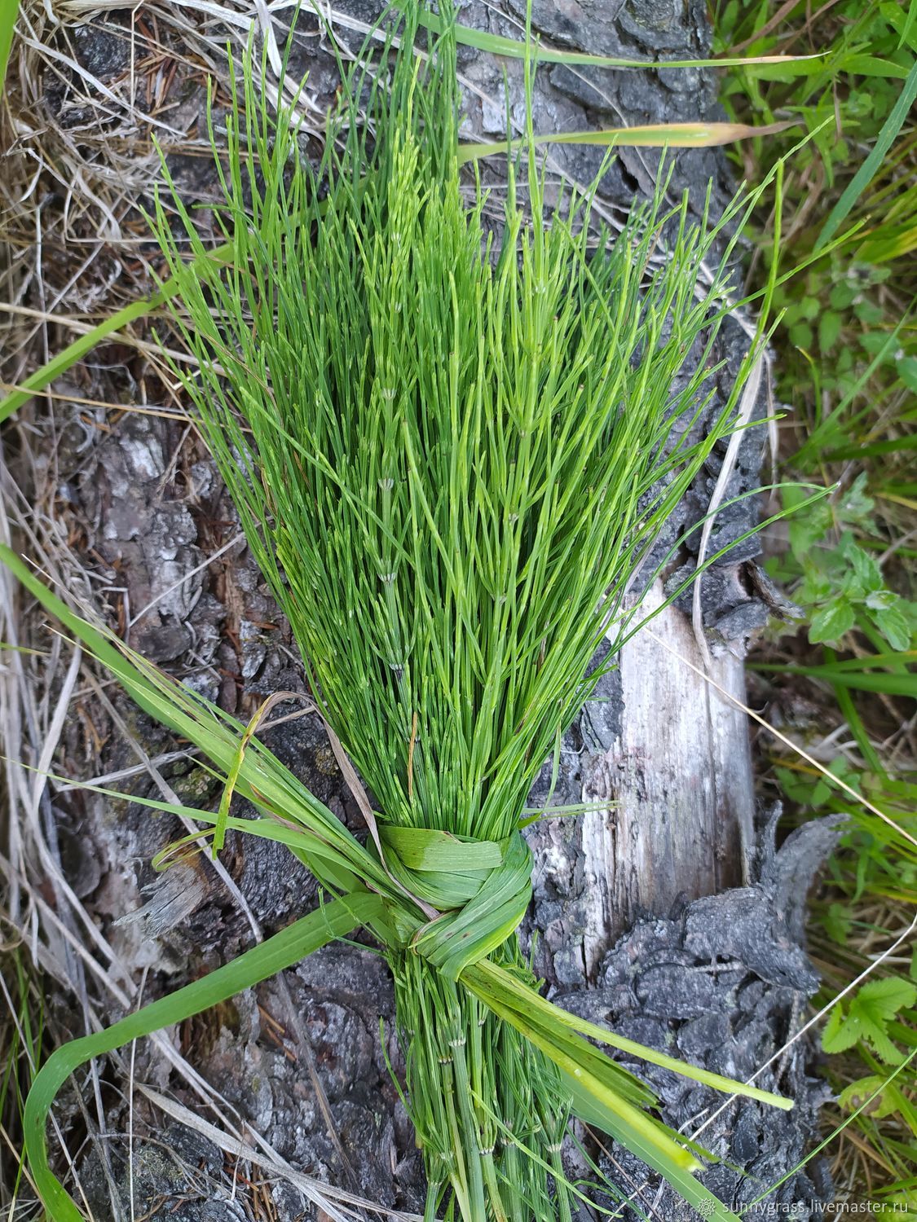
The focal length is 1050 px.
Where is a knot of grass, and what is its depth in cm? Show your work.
Position in the image: (461, 891)
Endpoints: (410, 828), (501, 945)
Span in the image = √((501 − 410)² + (945 − 828)²) = 148 px
True span ≈ 4.7 cm
Distance from the camera = focal length × true span ÷ span in the image = 1050 × 4.7 ÷ 148 = 33.3 cm
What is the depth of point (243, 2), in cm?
38.2
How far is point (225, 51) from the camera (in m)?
0.39
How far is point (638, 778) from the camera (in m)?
0.40
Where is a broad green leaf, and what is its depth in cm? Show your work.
Position in the image: (610, 1038)
Endpoints: (466, 974), (789, 1109)
Span in the image = √((789 − 466)² + (1109 − 974)²) = 350 px
True span ≈ 10.0 cm
Distance from the camera = focal length × true span ÷ span in the image = 1050 × 10.0 ÷ 350 = 30.0 cm
